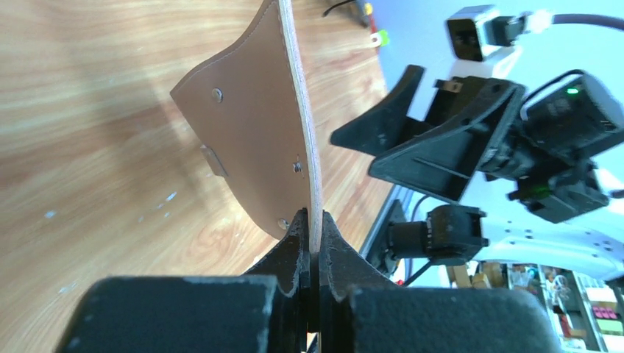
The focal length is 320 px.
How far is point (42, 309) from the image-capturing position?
15.6 centimetres

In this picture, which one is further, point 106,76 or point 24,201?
point 106,76

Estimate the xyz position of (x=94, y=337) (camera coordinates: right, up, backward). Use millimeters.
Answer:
(-22, -15, -30)

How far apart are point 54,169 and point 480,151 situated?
277 mm

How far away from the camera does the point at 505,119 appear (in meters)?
0.23

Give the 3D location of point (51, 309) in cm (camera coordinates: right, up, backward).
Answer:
(-13.5, -6.6, -15.9)

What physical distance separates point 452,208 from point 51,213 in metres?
0.48

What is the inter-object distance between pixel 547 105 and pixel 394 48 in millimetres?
497

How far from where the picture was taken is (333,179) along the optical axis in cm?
43.1

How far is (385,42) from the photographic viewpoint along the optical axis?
0.71 metres

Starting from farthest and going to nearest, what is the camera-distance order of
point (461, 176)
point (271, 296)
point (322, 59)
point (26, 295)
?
point (322, 59)
point (461, 176)
point (26, 295)
point (271, 296)

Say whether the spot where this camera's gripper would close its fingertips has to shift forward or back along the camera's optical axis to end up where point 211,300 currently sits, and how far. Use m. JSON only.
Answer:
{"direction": "back", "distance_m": 0.117}

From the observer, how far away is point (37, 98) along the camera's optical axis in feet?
0.55

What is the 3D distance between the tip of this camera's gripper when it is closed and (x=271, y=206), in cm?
3.7

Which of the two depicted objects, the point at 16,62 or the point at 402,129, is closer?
the point at 16,62

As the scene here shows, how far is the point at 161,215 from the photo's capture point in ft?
0.71

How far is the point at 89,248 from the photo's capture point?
17.6 centimetres

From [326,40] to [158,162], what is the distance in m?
0.34

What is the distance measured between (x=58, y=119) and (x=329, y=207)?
0.29 m

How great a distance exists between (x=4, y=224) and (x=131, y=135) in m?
0.08

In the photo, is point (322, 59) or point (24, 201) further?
point (322, 59)

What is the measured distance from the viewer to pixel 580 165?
29.3 cm

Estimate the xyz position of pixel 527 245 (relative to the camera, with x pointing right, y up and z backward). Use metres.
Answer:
(0.306, -0.097, -0.458)

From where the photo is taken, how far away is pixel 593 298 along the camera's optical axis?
13.040 feet

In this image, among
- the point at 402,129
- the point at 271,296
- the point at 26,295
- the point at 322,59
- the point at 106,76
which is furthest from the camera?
the point at 322,59

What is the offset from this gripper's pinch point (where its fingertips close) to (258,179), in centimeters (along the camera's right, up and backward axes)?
(-3.1, 1.8, -2.5)

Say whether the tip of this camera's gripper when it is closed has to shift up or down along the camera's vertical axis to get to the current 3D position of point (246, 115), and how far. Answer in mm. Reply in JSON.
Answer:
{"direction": "up", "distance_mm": 48}
